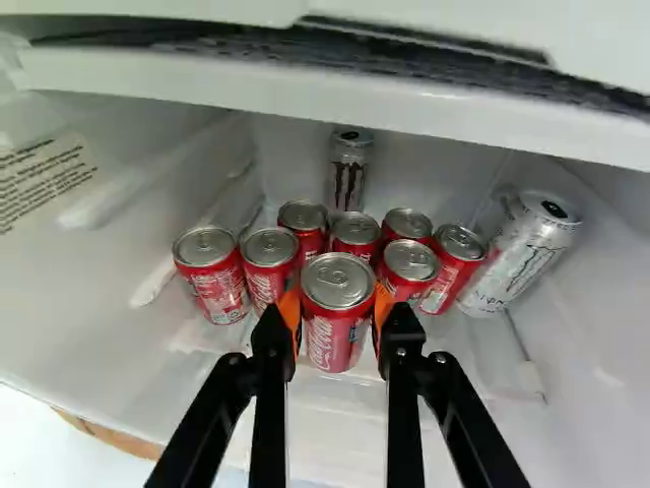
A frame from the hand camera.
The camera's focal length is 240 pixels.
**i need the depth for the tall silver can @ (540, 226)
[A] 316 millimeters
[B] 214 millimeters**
[B] 214 millimeters

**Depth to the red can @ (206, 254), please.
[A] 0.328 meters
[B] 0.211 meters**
[B] 0.211 meters

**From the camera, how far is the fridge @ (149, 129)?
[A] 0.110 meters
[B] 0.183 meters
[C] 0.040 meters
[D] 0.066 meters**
[B] 0.183 meters

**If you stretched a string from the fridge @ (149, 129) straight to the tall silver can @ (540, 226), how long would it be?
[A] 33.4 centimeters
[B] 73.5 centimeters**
[A] 33.4 centimeters

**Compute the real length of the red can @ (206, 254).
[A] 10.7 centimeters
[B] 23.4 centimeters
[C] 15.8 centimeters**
[A] 10.7 centimeters

